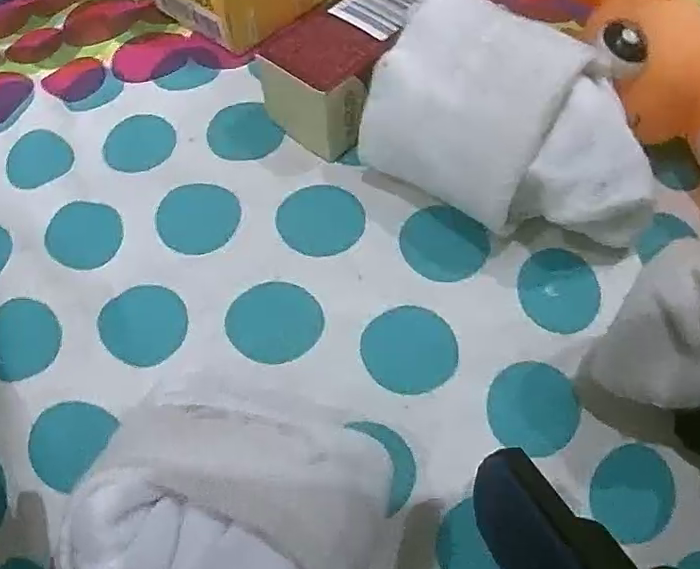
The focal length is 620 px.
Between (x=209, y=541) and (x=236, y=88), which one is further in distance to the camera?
(x=236, y=88)

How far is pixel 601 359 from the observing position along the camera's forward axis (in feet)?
0.436

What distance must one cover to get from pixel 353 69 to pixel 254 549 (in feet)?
0.403

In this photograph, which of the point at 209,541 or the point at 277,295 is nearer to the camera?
the point at 209,541

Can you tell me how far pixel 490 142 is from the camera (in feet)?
0.463

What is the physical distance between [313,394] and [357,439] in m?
0.028

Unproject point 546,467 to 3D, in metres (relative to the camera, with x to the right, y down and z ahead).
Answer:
(0.048, 0.043, 0.138)

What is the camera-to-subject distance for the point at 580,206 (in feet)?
0.460

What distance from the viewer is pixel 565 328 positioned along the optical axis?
0.156 meters

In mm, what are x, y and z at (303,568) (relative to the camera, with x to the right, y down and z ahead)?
(-6, 46, 93)

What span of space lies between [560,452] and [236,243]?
0.334 ft

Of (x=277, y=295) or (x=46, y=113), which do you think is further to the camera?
(x=46, y=113)

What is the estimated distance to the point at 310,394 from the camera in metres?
0.147

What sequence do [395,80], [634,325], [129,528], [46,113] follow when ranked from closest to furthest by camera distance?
[129,528], [634,325], [395,80], [46,113]

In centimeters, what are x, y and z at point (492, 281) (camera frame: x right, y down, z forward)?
(3.8, -0.1, 16.2)

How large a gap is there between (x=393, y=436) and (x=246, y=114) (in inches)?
4.39

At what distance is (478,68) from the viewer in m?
0.141

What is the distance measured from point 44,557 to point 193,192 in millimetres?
110

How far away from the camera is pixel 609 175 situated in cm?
13.9

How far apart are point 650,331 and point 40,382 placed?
0.472 feet

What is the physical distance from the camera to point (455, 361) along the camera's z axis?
151 millimetres

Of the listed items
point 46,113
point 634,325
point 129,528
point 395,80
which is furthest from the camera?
point 46,113

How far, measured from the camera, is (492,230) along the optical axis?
155 millimetres
